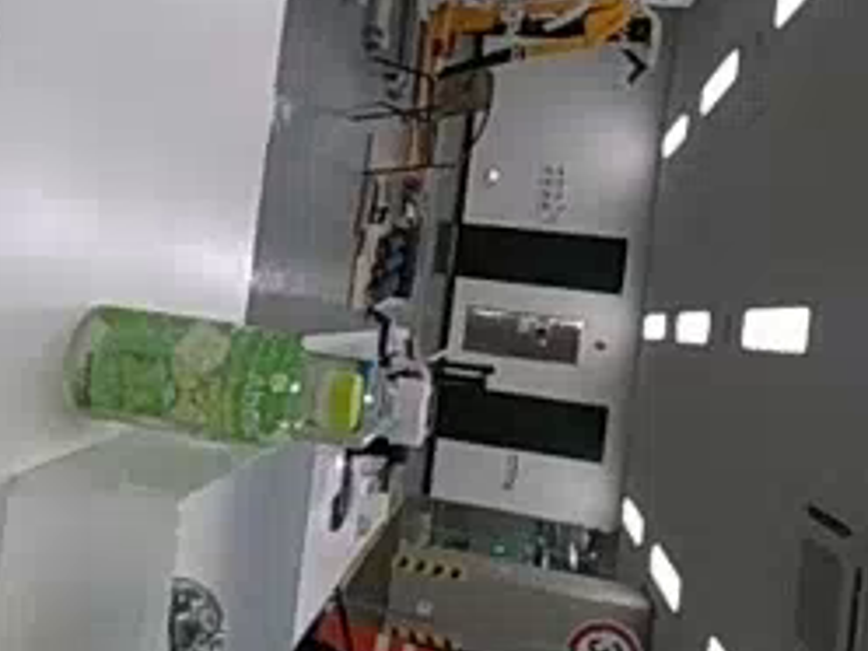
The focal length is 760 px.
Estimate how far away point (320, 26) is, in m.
3.80
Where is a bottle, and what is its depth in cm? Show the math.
Location: (218, 379)
Edge pixels: (214, 439), (232, 322)
Span in pixels = √((232 - 214)² + (439 - 322)²) = 118 px
Physical span ≈ 6.2 cm
Depth = focal length × physical span / span in pixels = 760 × 6.2 / 118 = 39.9 cm
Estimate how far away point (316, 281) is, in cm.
434.8
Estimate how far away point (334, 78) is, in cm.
416.0
